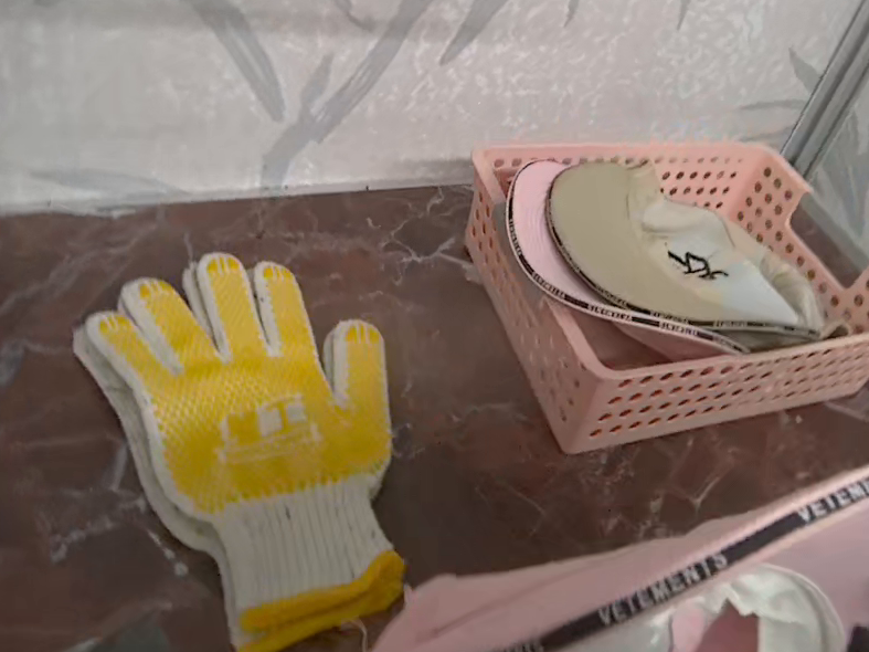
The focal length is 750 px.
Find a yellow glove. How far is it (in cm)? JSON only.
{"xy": [262, 451], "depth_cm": 39.7}
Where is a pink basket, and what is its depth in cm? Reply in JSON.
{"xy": [615, 396], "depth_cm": 43.2}
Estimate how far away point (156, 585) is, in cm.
34.8
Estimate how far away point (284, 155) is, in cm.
59.4
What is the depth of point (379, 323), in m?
0.51
